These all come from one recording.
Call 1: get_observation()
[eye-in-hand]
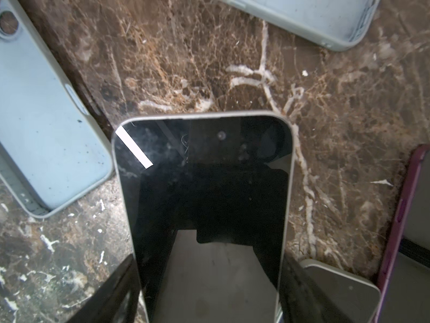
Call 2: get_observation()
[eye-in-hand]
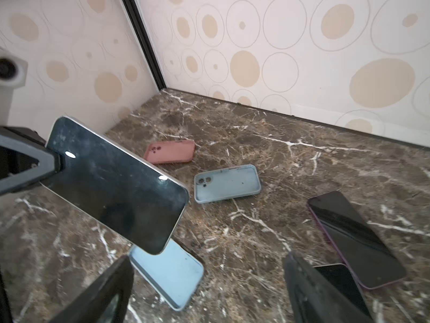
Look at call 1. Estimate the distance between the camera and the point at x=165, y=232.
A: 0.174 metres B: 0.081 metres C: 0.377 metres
B
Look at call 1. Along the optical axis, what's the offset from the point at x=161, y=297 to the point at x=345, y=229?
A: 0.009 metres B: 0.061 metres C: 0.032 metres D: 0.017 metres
B
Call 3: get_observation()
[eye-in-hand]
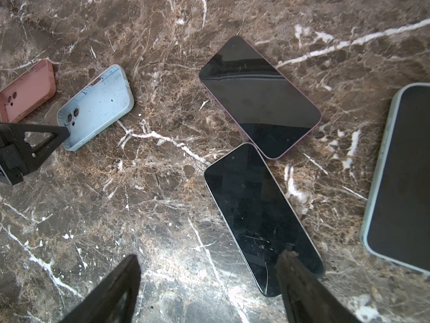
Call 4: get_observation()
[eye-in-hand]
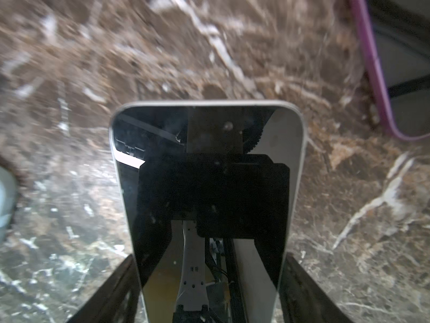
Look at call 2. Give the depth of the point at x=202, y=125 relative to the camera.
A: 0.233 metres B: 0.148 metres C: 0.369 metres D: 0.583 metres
D
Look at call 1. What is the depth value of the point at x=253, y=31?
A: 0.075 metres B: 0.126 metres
B
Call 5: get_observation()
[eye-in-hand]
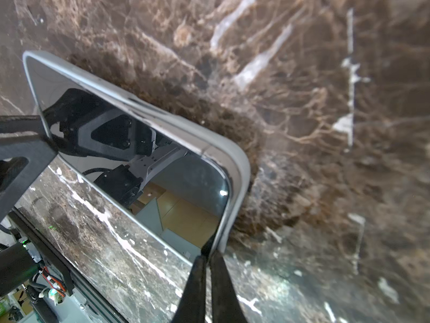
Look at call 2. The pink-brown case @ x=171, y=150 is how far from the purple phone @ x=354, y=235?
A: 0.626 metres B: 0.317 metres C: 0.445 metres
C
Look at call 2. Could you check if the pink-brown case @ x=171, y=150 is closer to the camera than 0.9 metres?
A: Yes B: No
A
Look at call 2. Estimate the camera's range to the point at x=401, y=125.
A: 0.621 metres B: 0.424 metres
B
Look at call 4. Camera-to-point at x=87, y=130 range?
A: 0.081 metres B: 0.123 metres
B
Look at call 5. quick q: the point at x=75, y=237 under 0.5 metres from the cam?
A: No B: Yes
B
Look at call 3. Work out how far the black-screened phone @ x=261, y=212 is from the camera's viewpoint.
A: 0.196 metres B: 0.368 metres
A
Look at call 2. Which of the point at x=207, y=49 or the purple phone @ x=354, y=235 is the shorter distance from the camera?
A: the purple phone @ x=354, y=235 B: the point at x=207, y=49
A
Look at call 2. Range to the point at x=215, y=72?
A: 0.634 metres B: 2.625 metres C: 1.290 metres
A
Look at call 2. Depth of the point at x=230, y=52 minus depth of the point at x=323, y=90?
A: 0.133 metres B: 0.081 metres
B
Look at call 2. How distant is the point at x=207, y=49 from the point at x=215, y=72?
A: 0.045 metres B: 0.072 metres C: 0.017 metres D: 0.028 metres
B
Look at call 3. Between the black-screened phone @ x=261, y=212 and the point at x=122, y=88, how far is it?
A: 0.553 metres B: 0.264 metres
B
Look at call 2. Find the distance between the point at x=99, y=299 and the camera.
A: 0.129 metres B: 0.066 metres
B
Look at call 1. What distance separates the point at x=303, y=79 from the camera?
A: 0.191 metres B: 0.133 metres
B
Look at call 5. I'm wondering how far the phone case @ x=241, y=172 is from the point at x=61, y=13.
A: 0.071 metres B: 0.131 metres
B
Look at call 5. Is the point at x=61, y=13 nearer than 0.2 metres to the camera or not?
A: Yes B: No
A
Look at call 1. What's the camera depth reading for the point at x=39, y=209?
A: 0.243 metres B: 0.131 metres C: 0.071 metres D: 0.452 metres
B
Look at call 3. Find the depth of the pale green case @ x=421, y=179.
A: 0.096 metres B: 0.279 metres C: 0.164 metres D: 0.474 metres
C
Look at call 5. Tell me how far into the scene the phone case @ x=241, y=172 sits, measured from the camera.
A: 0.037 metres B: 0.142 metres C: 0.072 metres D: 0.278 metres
C
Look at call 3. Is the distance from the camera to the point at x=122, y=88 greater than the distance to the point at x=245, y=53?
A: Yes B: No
A
